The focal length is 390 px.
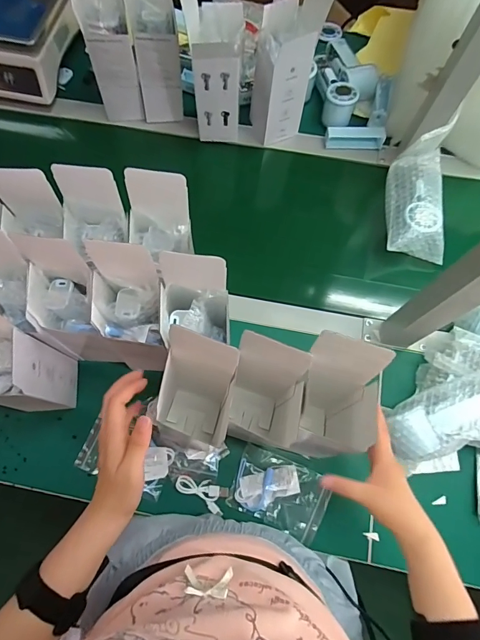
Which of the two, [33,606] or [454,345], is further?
[454,345]

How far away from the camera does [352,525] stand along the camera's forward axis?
0.527 metres

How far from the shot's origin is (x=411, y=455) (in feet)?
1.663

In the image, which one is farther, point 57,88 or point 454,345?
point 57,88

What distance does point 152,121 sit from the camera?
0.723 metres

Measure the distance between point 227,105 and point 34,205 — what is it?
380 mm

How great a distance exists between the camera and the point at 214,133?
2.301 ft

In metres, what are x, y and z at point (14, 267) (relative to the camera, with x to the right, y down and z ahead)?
(-0.255, -0.060, 0.421)

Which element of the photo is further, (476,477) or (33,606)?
(476,477)

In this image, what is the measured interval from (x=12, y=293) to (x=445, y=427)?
55.1 centimetres

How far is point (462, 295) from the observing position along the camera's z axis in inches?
16.50

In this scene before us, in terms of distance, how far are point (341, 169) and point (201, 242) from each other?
371mm

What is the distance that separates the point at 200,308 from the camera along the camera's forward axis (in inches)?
16.62

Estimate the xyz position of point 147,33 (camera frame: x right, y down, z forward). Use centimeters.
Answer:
(-14.6, -44.8, 59.9)

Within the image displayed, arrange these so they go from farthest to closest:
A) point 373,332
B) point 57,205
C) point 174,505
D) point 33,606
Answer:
point 373,332 > point 174,505 > point 57,205 > point 33,606

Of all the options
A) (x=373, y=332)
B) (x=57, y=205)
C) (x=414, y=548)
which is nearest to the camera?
(x=414, y=548)

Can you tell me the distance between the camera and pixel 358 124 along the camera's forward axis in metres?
0.747

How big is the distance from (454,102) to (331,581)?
0.667 metres

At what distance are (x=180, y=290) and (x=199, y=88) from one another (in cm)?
38.2

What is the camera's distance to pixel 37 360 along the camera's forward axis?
0.441 m

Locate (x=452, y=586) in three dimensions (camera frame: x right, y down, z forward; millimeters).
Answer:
(198, 249, 372)

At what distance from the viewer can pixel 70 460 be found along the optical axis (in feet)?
1.761

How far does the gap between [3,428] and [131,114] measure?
582 mm
